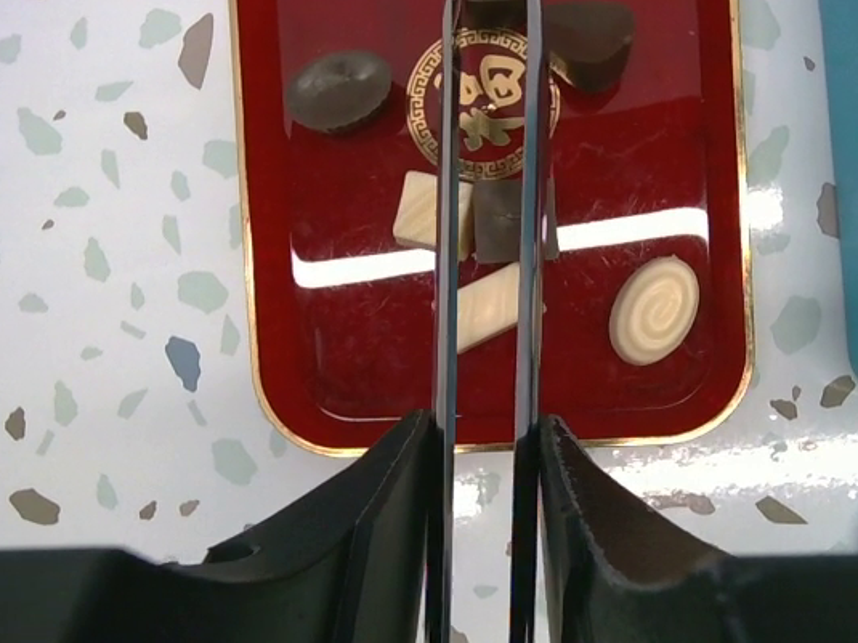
### Tell me the width of the chocolate at 342,87 in the real world.
a. 6.9 centimeters
b. 1.7 centimeters
c. 14.0 centimeters
d. 3.4 centimeters
d

### I want to know how far the red tray is from the camera.
a. 144.3 centimeters
b. 76.9 centimeters
c. 21.9 centimeters
d. 41.0 centimeters
c

### How distant is the red tray at 645,154 from the chocolate at 342,87?
a. 10.5 centimeters
b. 19.7 centimeters
c. 5.6 centimeters
d. 3.0 centimeters
a

### From where this photo was taken, how far away is the chocolate at 342,87?
a. 20.6 centimeters
b. 29.1 centimeters
a

